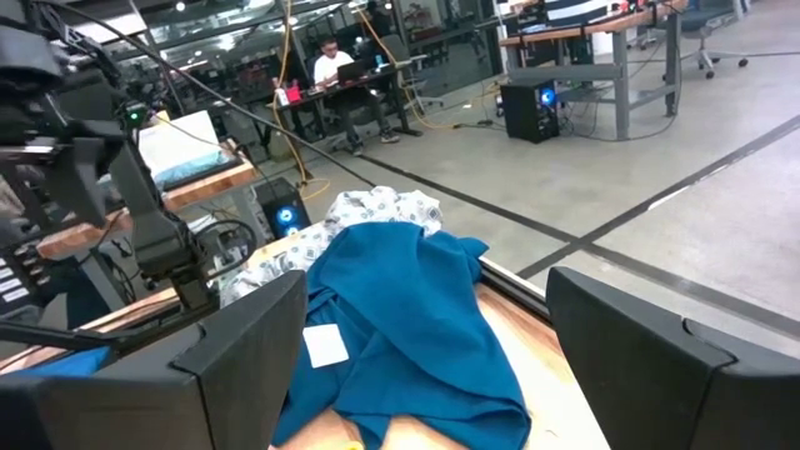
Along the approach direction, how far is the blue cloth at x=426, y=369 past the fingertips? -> Roughly 25.4 centimetres.
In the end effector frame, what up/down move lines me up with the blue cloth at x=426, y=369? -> Down: 23.8 centimetres.
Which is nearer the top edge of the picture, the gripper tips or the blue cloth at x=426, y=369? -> The gripper tips.
